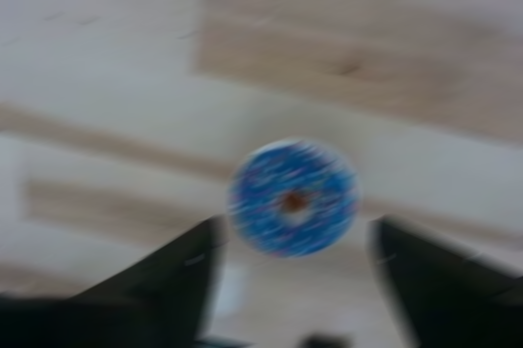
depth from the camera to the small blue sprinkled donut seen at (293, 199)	12 centimetres
